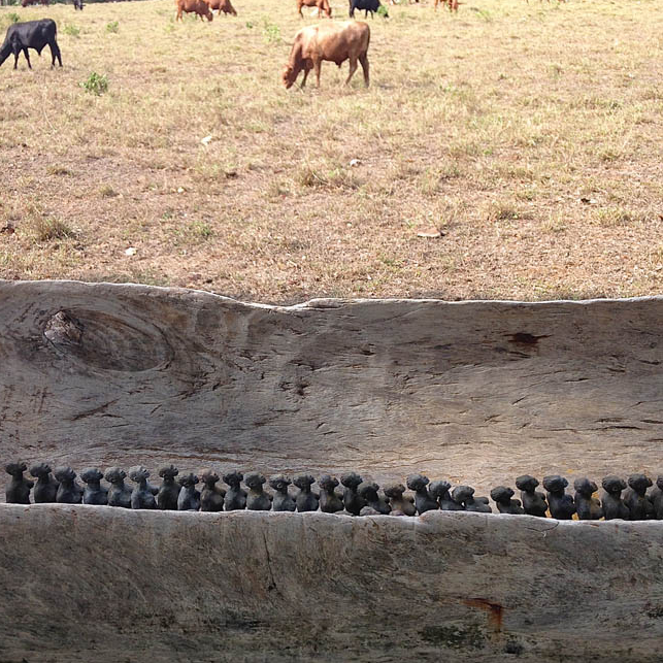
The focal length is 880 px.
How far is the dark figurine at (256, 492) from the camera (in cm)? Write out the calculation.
Endpoints: (257, 473), (257, 511)
Physical span ≈ 13.9 cm
Span in the image = 511 − 473 = 38 px
Distance = focal length × physical span ÷ span in the image = 880 × 13.9 ÷ 38 = 321.9 cm
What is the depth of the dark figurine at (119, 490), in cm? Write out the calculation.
Endpoints: (115, 467), (120, 507)
Physical span ≈ 15.0 cm
Span in the image = √((120 − 115)² + (507 − 467)²) = 40 px
Distance = focal length × physical span ÷ span in the image = 880 × 15.0 ÷ 40 = 330.0 cm
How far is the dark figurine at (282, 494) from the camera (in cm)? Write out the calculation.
Endpoints: (279, 475), (284, 512)
Physical span ≈ 13.6 cm
Span in the image = √((284 − 279)² + (512 − 475)²) = 37 px
Distance = focal length × physical span ÷ span in the image = 880 × 13.6 ÷ 37 = 323.5 cm
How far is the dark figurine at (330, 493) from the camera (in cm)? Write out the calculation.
Endpoints: (329, 475), (330, 514)
Physical span ≈ 14.2 cm
Span in the image = √((330 − 329)² + (514 − 475)²) = 39 px
Distance = focal length × physical span ÷ span in the image = 880 × 14.2 ÷ 39 = 320.4 cm
